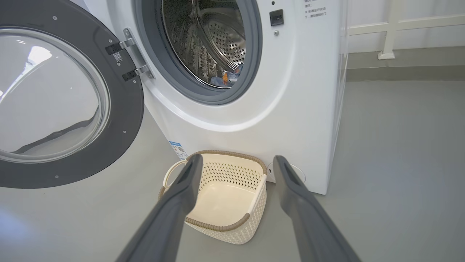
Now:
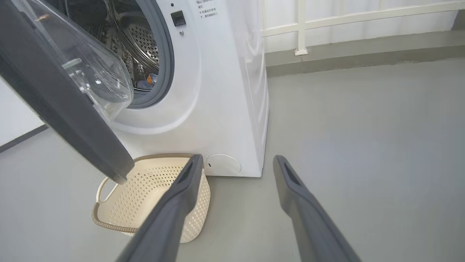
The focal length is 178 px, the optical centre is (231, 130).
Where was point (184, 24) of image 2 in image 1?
[281, 24]
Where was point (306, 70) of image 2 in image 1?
[389, 77]
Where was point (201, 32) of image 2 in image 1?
[300, 34]
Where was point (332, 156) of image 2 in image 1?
[420, 187]
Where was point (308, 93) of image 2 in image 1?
[391, 105]
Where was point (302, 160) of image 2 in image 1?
[380, 185]
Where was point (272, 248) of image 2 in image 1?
out of view
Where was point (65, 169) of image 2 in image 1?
[135, 146]
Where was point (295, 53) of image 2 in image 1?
[379, 56]
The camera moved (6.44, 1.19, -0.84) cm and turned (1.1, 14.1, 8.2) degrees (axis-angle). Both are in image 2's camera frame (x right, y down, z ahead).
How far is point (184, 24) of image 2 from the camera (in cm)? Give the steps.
Same point in image 1: (281, 24)
Lens distortion: small
Corrected for the turn = (281, 24) rotated by (-1.1, -14.1, -8.2) degrees = (221, 29)
Shift in x = 221 - 184 = 37 px
Pixels from centre = 221 - 231 = -10 px
Depth = (focal length * move right - pixels from centre * move ahead) / shift = (178 * 6.44 - (-10) * (-0.84)) / 37 = (1146.32 - 8.4) / 37 = 1137.92 / 37 = 30.8 cm
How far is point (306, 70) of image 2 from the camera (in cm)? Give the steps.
Same point in image 1: (389, 77)
Lens distortion: too large to triangulate
Depth by eye: about 90.0 cm
